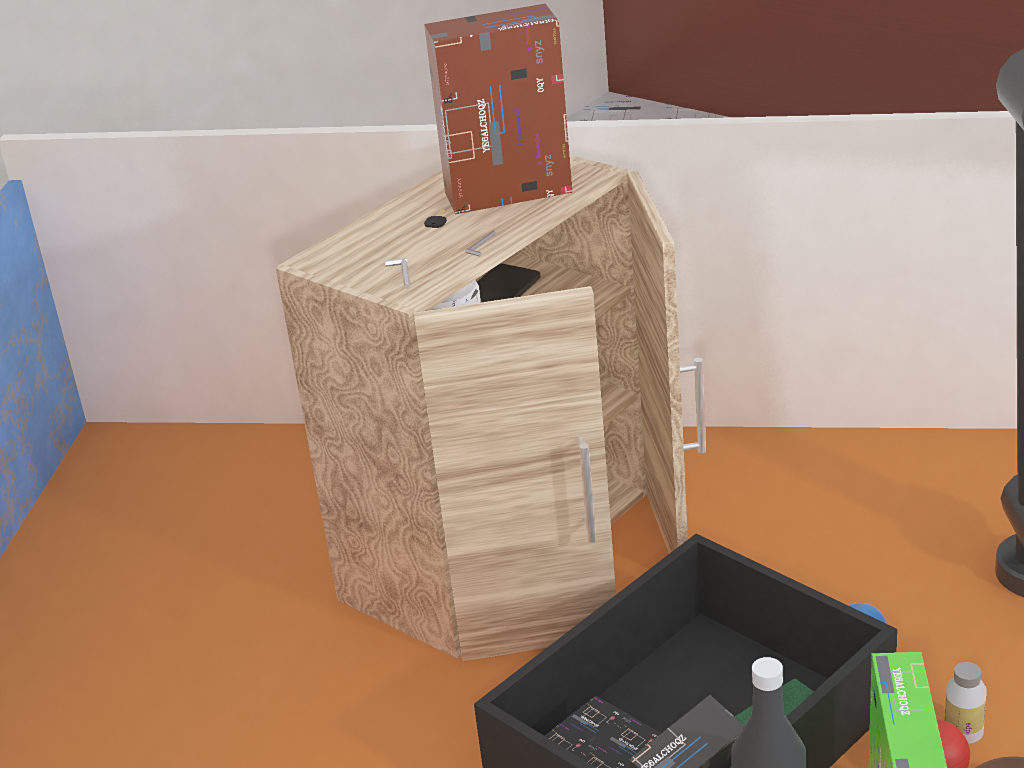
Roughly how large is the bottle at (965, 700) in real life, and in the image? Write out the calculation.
Actual size ≈ 8.5 cm
Endpoints: (963, 733), (968, 662)
Size in the image = √((968 − 963)² + (733 − 662)²) = 71 px
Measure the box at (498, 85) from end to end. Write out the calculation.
Actual size ≈ 23.5 cm
Endpoints: (490, 13), (513, 203)
Size in the image = √((513 − 490)² + (203 − 13)²) = 191 px
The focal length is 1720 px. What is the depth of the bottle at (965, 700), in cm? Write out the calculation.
Distance = focal length × actual size ÷ size in the image = 1720 × 8.5 ÷ 71 = 205.9 cm
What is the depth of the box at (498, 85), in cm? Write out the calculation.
Distance = focal length × actual size ÷ size in the image = 1720 × 23.5 ÷ 191 = 211.6 cm
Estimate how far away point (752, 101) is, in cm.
535.4
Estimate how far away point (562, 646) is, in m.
2.028
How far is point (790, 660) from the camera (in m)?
2.143
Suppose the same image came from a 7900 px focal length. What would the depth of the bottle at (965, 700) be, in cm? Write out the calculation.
Distance = focal length × actual size ÷ size in the image = 7900 × 8.5 ÷ 71 = 945.8 cm
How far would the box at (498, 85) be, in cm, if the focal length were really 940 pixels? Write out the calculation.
Distance = focal length × actual size ÷ size in the image = 940 × 23.5 ÷ 191 = 115.7 cm
